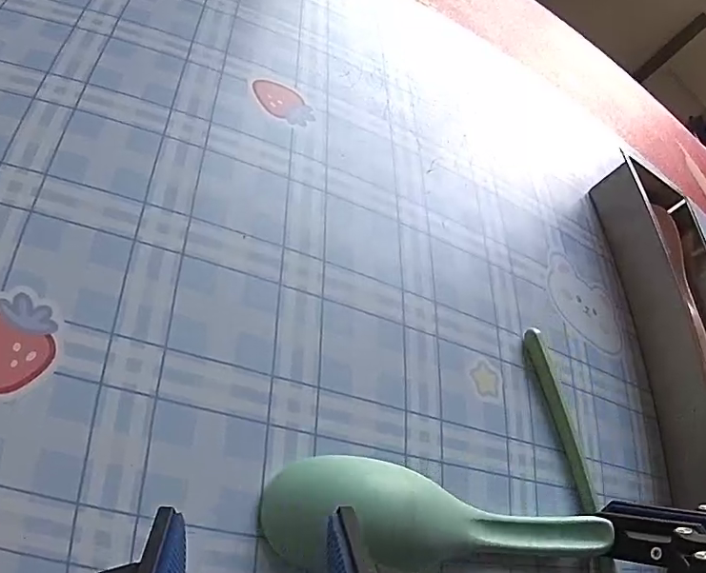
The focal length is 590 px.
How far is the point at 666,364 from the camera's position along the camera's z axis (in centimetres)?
30.0

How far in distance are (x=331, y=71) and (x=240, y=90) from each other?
61 millimetres

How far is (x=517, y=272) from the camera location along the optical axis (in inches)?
10.94

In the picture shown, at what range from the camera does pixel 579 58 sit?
552 millimetres

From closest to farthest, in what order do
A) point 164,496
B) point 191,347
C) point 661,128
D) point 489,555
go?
point 164,496, point 191,347, point 489,555, point 661,128

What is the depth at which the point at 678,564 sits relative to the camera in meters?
0.163

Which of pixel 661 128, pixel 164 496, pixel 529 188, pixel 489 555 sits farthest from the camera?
pixel 661 128

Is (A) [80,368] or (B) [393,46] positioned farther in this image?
(B) [393,46]

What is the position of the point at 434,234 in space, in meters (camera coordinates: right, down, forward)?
(0.036, -0.023, 0.256)

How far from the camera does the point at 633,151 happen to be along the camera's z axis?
0.490 meters

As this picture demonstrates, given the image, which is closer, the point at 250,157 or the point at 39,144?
the point at 39,144

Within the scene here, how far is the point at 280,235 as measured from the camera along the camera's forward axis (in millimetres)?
208

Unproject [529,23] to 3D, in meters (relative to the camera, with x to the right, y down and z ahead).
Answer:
(0.178, -0.258, 0.515)

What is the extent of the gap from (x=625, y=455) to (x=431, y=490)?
153 millimetres

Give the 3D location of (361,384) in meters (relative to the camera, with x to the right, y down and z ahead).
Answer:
(0.003, 0.032, 0.195)

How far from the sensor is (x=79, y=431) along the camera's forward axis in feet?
0.452

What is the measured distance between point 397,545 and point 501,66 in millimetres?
360

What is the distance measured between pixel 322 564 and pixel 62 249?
0.395 feet

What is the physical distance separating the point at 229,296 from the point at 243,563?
8.3 centimetres

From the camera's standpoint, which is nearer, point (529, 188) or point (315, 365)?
point (315, 365)

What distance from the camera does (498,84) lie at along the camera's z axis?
0.384m

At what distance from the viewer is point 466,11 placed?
43.5 cm

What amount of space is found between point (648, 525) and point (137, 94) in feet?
0.852
